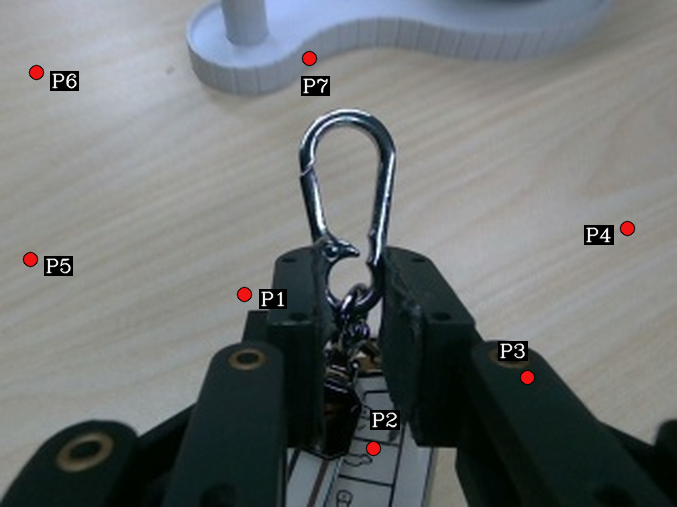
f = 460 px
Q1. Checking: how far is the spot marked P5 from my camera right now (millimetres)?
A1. Roughly 176 mm

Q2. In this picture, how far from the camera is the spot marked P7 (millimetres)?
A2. Roughly 224 mm

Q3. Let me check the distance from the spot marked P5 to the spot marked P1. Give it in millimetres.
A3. Roughly 89 mm

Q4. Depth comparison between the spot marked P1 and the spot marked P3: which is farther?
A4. The spot marked P1

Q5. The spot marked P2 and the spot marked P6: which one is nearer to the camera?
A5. The spot marked P2

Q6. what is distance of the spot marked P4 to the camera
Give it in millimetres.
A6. Roughly 189 mm

